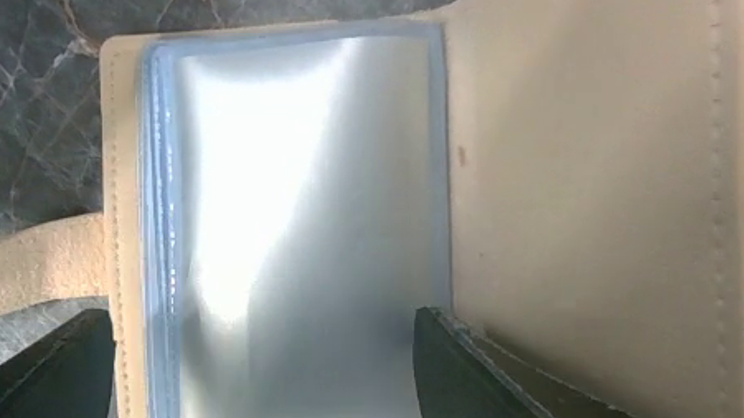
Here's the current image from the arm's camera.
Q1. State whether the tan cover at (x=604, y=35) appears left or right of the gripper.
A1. I'd say right.

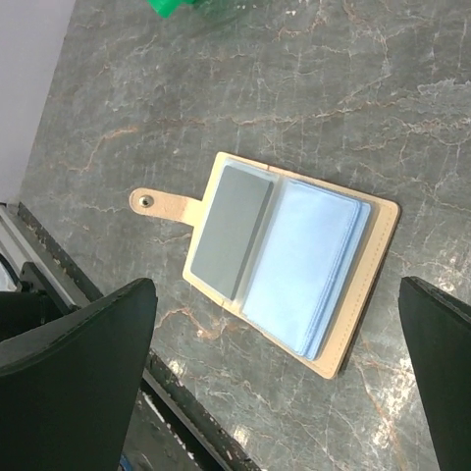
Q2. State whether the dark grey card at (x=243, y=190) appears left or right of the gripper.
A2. I'd say left.

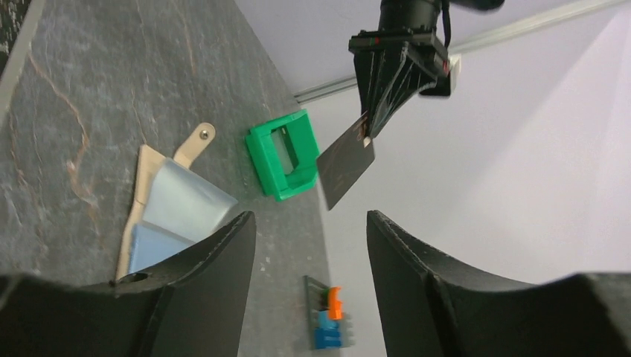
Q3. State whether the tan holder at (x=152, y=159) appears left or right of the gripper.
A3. I'd say left.

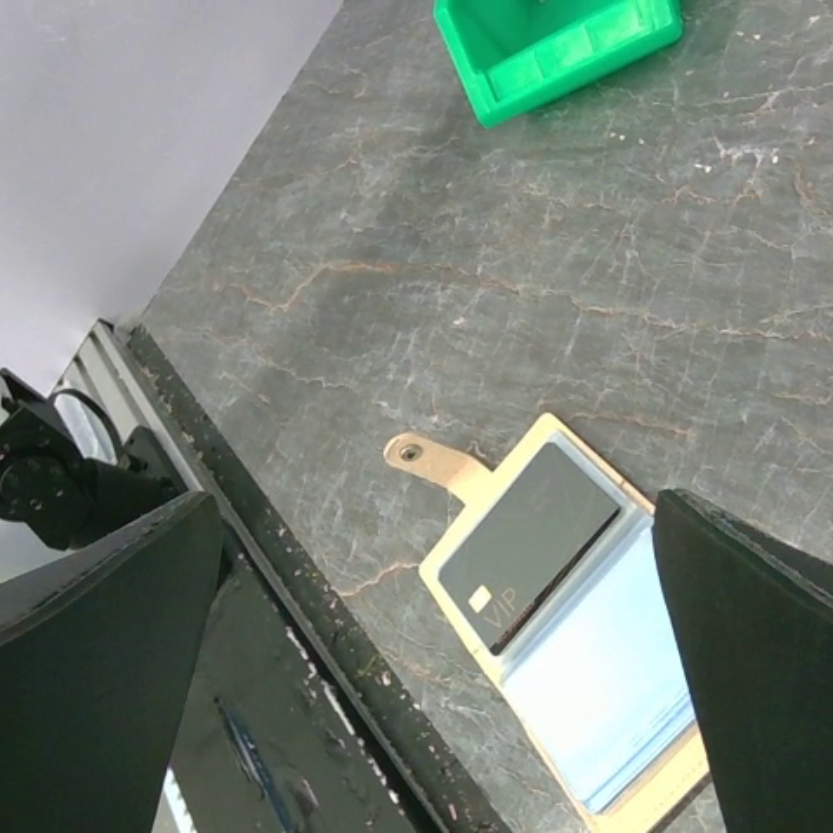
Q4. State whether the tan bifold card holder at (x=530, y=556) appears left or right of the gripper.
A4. I'd say right.

